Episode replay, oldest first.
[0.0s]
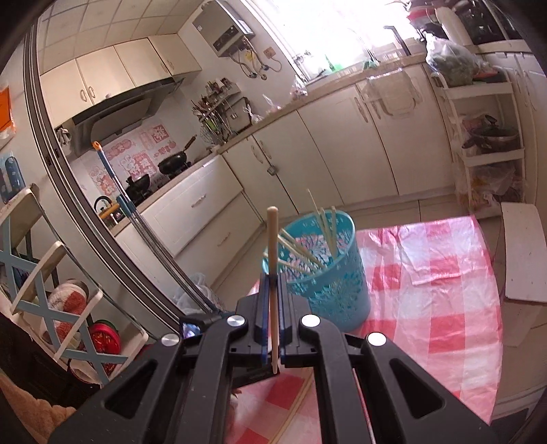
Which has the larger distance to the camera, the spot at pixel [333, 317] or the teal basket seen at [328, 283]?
spot at pixel [333, 317]
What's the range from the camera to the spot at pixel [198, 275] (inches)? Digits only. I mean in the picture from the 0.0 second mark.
46.0
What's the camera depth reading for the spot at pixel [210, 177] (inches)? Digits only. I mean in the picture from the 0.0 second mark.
55.8
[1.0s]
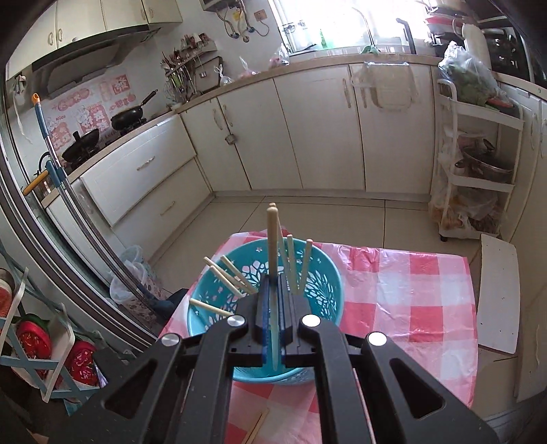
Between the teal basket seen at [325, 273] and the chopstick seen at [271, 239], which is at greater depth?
teal basket
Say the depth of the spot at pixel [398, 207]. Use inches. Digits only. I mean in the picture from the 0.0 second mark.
43.4
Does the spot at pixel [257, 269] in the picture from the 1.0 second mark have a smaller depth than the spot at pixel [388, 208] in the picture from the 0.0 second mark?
Yes
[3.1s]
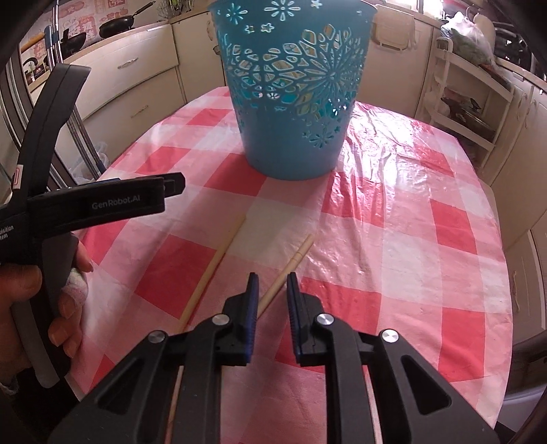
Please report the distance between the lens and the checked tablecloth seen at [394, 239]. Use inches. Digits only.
5.8
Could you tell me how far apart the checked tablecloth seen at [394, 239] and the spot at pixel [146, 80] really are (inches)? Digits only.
56.0
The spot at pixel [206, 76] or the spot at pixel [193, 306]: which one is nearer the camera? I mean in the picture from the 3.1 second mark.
spot at pixel [193, 306]
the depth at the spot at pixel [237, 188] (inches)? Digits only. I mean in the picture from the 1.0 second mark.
58.1
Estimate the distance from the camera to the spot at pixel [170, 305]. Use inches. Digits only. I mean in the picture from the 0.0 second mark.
21.6
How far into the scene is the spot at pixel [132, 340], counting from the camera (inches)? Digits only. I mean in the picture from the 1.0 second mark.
17.8
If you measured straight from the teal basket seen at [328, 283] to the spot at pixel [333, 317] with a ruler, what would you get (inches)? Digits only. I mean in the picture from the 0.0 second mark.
2.9
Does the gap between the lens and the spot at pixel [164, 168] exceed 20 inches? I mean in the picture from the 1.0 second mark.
Yes
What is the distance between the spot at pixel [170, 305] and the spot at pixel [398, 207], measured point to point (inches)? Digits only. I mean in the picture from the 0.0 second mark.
49.2
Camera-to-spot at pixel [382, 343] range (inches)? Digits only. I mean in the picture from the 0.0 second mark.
2.4
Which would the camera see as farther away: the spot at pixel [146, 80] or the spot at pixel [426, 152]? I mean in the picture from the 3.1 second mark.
spot at pixel [146, 80]
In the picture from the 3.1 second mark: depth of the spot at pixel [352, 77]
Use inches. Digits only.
4.4
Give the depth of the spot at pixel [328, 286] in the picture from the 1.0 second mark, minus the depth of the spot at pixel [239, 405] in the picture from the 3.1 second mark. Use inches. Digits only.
3.5
